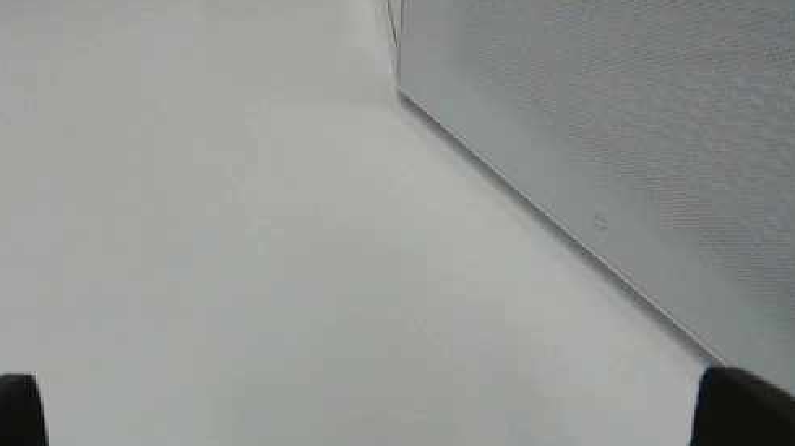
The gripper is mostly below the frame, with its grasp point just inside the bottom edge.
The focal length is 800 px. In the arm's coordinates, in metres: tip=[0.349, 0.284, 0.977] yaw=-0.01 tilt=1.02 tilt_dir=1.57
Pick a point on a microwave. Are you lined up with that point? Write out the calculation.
Microwave: at (657, 42)
Spot straight below the gripper: below the image
Offset right in the image ≈ 0.120 m
Offset up in the image ≈ 0.213 m
Image right, in the arm's axes = (cos(yaw), sin(yaw)) = (cos(-0.01), sin(-0.01)) = (1.000, -0.010)
Image up, in the arm's axes = (-sin(yaw), cos(yaw)) = (0.010, 1.000)
Move = offset right × image right + offset up × image up = 0.120 × (1.000, -0.010) + 0.213 × (0.010, 1.000) = (0.122, 0.212) m
New position = tip + move = (0.349, 0.284) + (0.122, 0.212) = (0.471, 0.496) m
Length of the move = √(0.122² + 0.212²) = 0.245 m
Lined up (within 0.02 m)? 0.245 ≥ 0.02, so no
